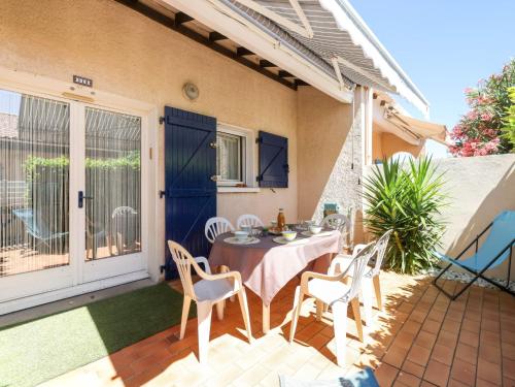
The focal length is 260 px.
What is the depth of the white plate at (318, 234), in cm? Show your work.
Endpoints: (300, 234), (330, 233)
Actual span ~ 38.0 cm
Apparent span = sqrt((330 - 300)**2 + (234 - 233)**2) = 30 px
Distance from the camera = focal length * actual span / apparent span = 260 * 38.0 / 30 = 329.3 cm
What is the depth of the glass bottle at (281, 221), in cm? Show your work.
Endpoints: (280, 208), (281, 231)
Actual span ~ 29.3 cm
Apparent span = sqrt((281 - 280)**2 + (231 - 208)**2) = 23 px
Distance from the camera = focal length * actual span / apparent span = 260 * 29.3 / 23 = 331.2 cm
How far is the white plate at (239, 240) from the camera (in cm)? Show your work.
Endpoints: (223, 240), (260, 240)
Actual span ~ 39.7 cm
Apparent span = 260 - 223 = 37 px
Distance from the camera = focal length * actual span / apparent span = 260 * 39.7 / 37 = 279.0 cm
